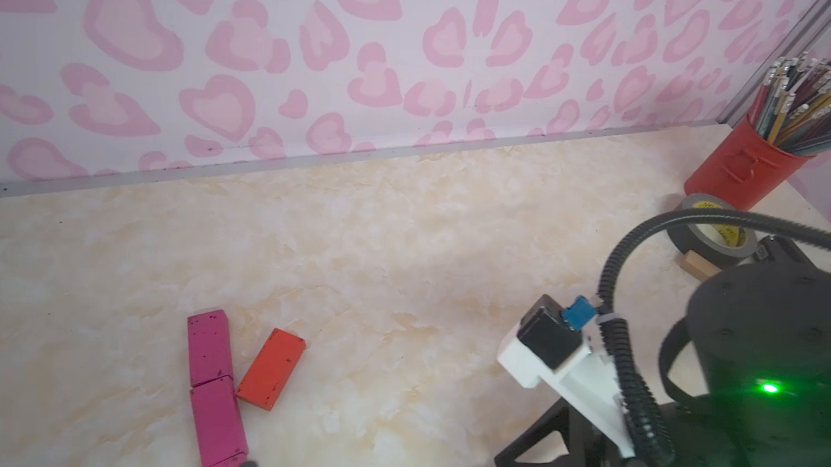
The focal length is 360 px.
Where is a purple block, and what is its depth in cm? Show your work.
Pixel: (216, 412)
Endpoints: (208, 382), (225, 459)
Apparent span = sqrt((225 - 208)**2 + (459 - 382)**2) = 79 px
Real span ~ 5.9 cm
Depth = focal length * real span / apparent span = 360 * 5.9 / 79 = 26.9 cm
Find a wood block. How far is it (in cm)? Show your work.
Pixel: (209, 326)
Endpoints: (205, 313), (212, 380)
Apparent span = sqrt((212 - 205)**2 + (380 - 313)**2) = 67 px
Real span ~ 5.7 cm
Depth = focal length * real span / apparent span = 360 * 5.7 / 67 = 30.6 cm
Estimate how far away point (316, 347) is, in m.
0.340
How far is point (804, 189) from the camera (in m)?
0.654
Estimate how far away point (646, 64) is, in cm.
56.6
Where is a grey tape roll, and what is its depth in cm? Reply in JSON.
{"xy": [724, 250], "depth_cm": 46.3}
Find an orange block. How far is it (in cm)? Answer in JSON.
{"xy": [274, 365], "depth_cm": 31.2}
